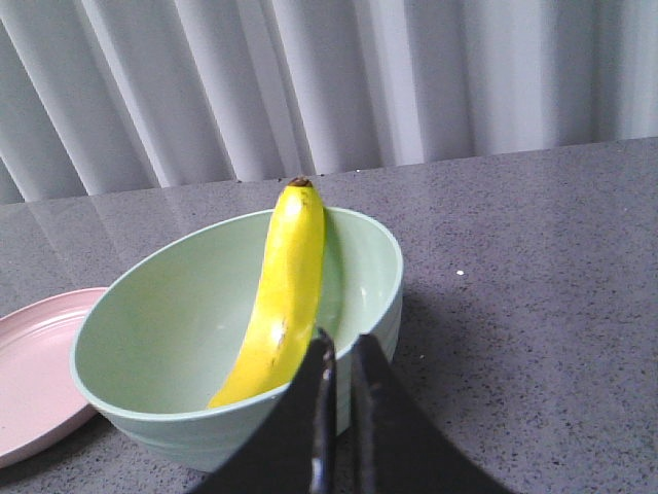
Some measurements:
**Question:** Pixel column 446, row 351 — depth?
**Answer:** Depth: 0.351 meters.

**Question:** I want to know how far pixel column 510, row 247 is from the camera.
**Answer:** Depth: 0.443 meters.

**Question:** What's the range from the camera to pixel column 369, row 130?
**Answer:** Roughly 0.676 meters from the viewpoint.

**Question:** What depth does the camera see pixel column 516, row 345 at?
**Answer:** I'd estimate 0.342 meters.

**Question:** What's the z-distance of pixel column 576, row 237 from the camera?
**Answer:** Roughly 0.434 meters from the viewpoint.

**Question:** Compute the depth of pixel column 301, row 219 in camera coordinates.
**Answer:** Roughly 0.345 meters.

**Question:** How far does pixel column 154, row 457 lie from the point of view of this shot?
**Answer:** About 0.327 meters.

